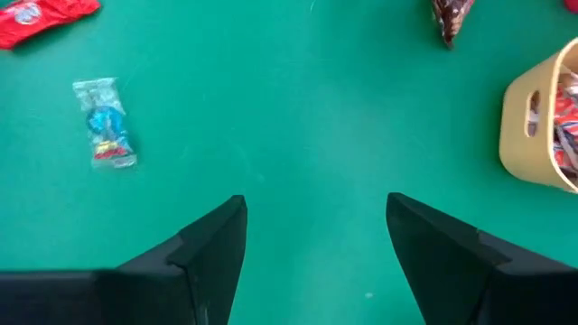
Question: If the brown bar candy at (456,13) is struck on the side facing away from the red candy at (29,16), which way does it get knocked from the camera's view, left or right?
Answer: left

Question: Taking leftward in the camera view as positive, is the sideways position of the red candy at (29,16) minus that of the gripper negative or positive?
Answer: positive

